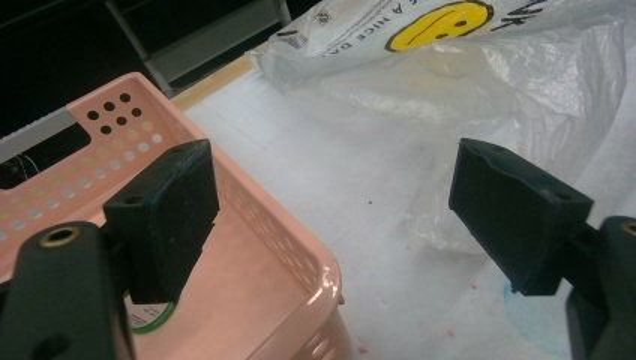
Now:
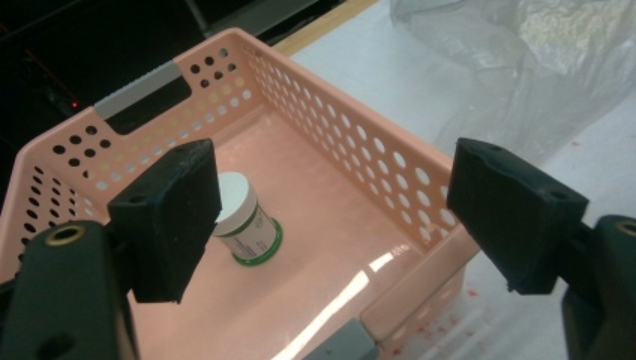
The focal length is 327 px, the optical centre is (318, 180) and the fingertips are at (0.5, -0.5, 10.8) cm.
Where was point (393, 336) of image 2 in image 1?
out of view
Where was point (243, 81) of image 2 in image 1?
[152, 126]
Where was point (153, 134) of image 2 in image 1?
[47, 185]
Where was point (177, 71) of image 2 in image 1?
[71, 118]
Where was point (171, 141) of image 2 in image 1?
[70, 193]
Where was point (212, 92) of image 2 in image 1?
[116, 138]
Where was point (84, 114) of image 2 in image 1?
out of view
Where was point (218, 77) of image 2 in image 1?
[121, 122]
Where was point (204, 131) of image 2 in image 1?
[109, 180]
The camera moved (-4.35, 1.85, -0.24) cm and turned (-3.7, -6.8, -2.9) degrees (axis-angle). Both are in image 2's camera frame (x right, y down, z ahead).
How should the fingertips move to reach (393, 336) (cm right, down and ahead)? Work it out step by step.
Match in image 1: out of view, so can't triangulate
Depth by eye ≈ 14.6 cm
Right of the camera = (x − centre x) × depth / focal length = (393 − 318) × 14.6 / 327 = 3.3 cm
Down from the camera = (y − centre y) × depth / focal length = (336 − 180) × 14.6 / 327 = 7.0 cm
From the fingertips = (right, down, depth) − fingertips = (3.3, 7.0, 14.6) − (0.5, -0.5, 10.8) = (2.8, 7.5, 3.8) cm
Between the fingers? no
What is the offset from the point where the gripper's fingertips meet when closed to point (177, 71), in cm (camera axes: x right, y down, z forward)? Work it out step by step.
Match in image 1: (71, 118)
Lens distortion: small
Corrected for the turn = (71, 118) rotated by (3.7, 6.8, 2.9) degrees = (128, 91)
Shift in x = 128 − 177 = -49 px
Pixels from centre = 128 − 318 = -190 px
Depth = (focal length × move right − pixels from centre × move ahead) / shift = (327 × (-4.35) − (-190) × (-0.24)) / (-49) = (-1422.45 − 45.6) / (-49) = -1468.05 / (-49) = 30.0 cm
Right of the camera = (x − centre x) × depth / focal length = (177 − 318) × 30.0 / 327 = -12.9 cm
Down from the camera = (y − centre y) × depth / focal length = (71 − 180) × 30.0 / 327 = -10.0 cm
From the fingertips = (right, down, depth) − fingertips = (-12.9, -10.0, 30.0) − (0.5, -0.5, 10.8) = (-13.4, -9.5, 19.2) cm
Between the fingers? no
